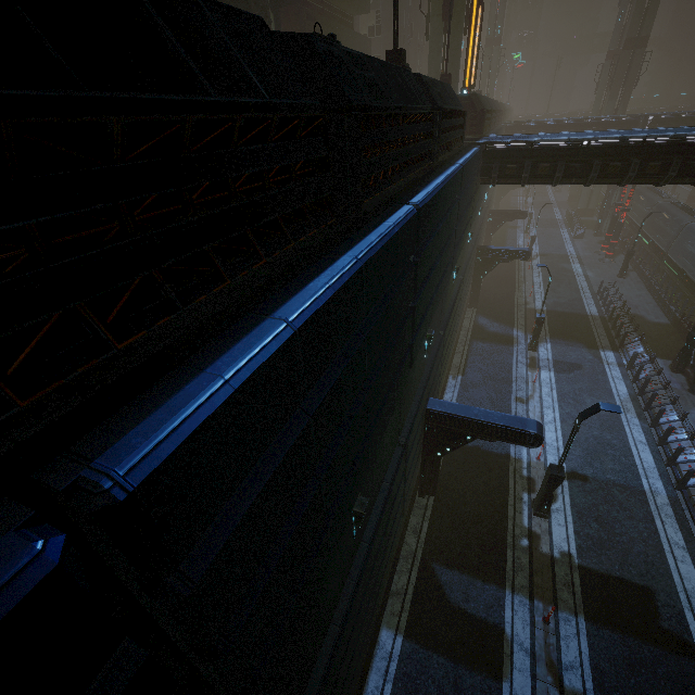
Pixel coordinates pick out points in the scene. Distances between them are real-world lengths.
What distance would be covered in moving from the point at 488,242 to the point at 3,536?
132ft

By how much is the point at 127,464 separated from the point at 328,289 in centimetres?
213

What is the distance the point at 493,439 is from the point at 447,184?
7886mm

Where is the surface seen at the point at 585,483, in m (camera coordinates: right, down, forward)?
(9.93, 5.68, 14.48)

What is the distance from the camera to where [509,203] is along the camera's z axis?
193 ft

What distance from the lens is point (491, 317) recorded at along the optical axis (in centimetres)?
2659

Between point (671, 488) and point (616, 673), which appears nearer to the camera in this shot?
point (616, 673)

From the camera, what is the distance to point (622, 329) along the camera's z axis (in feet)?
76.5

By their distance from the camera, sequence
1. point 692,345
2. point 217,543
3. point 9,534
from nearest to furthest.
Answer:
point 9,534 < point 217,543 < point 692,345

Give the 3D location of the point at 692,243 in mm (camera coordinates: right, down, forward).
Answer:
(27440, -8254, 27656)

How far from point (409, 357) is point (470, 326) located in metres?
19.8

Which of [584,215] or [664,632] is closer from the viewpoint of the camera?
[664,632]

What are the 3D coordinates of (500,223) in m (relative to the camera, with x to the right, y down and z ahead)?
(15.37, -12.52, 35.00)

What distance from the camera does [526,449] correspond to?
1616 centimetres

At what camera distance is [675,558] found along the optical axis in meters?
11.9

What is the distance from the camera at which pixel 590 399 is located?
733 inches

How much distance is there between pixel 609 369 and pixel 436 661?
18436 millimetres

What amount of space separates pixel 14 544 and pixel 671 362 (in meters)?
28.5

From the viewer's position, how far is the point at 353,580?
656 cm

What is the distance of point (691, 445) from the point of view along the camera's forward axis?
1490 centimetres

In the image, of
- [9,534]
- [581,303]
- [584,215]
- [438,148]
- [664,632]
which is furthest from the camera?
[584,215]

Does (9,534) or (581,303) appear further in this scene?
(581,303)

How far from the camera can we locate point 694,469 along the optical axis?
13.3 metres
